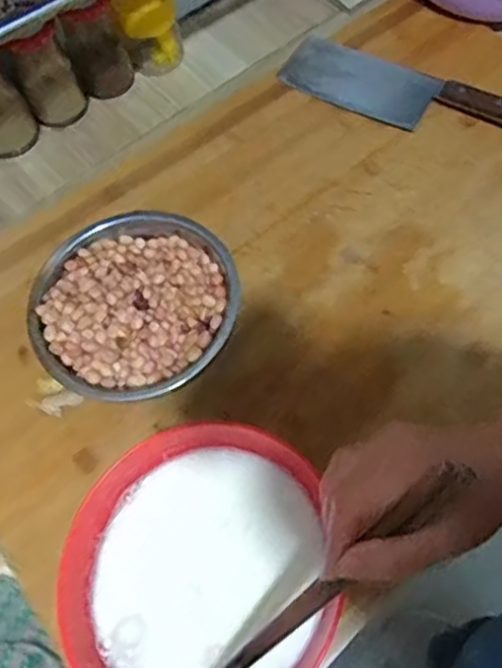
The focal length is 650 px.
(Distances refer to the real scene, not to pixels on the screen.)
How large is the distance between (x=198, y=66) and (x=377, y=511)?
0.565m

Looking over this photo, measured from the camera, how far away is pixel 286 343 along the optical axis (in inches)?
22.54

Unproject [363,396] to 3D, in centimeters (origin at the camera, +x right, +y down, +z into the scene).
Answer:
(9.4, 5.0, 54.8)

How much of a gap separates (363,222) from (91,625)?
1.253 ft

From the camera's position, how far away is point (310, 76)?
0.680 metres

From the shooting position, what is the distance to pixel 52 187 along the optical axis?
675 millimetres

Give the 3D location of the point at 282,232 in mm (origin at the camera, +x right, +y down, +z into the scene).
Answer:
(30, -97, 611)

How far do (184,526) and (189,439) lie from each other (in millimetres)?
55

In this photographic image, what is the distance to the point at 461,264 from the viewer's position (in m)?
0.585

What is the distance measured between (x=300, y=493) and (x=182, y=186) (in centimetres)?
31.6

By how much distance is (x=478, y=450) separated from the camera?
346 mm

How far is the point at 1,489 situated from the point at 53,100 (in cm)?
37.4

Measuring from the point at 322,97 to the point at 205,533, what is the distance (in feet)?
1.468

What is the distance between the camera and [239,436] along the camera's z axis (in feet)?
1.556

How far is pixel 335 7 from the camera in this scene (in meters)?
0.742

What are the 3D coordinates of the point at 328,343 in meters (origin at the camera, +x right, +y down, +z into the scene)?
(0.068, 0.007, 0.566)

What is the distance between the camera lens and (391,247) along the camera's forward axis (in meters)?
0.601

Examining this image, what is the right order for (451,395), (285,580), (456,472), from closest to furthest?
(456,472) < (285,580) < (451,395)

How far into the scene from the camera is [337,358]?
56.0 cm

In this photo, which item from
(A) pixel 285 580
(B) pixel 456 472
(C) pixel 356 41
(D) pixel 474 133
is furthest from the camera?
(C) pixel 356 41

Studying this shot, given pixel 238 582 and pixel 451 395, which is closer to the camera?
pixel 238 582

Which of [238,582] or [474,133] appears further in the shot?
[474,133]

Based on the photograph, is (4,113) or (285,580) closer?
(285,580)
